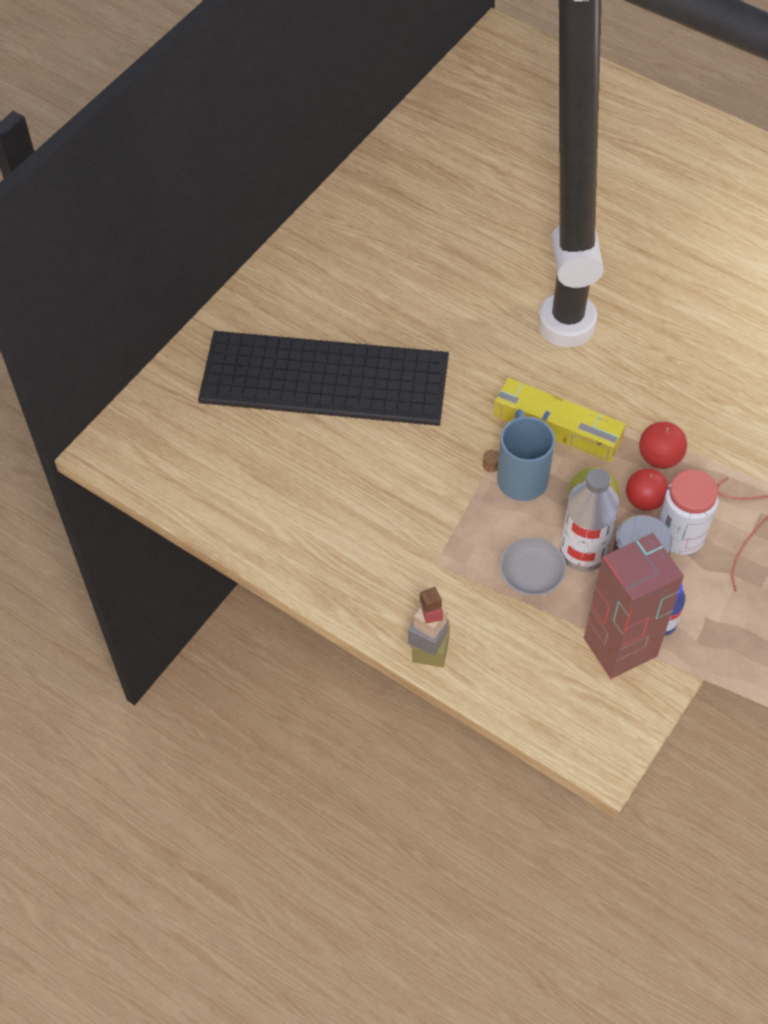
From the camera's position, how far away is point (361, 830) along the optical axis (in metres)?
2.741

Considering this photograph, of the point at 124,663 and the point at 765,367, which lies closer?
the point at 765,367

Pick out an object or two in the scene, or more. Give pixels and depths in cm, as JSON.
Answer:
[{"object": "cylinder", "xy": [490, 461], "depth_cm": 214.2}, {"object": "mug", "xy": [529, 446], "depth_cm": 214.1}]

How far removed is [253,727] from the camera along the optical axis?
2.850 meters

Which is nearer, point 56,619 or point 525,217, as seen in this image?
point 525,217

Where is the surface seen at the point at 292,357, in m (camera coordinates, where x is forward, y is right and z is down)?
(2.251, -0.136, -0.230)

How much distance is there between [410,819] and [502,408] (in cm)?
91.7

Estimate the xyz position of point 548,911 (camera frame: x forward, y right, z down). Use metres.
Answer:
(2.660, 0.290, 0.704)

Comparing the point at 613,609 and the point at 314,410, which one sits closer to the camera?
the point at 613,609

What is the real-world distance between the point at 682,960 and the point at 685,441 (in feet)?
3.301

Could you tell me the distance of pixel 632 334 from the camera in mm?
2291

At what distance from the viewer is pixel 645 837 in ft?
8.958

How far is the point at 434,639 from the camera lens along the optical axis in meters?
1.928

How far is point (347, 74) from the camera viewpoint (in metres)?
2.350

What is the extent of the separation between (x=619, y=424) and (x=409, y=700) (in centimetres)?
91.7

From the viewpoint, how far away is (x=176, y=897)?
2.679m

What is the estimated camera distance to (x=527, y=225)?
240.8 centimetres

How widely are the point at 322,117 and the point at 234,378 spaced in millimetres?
451
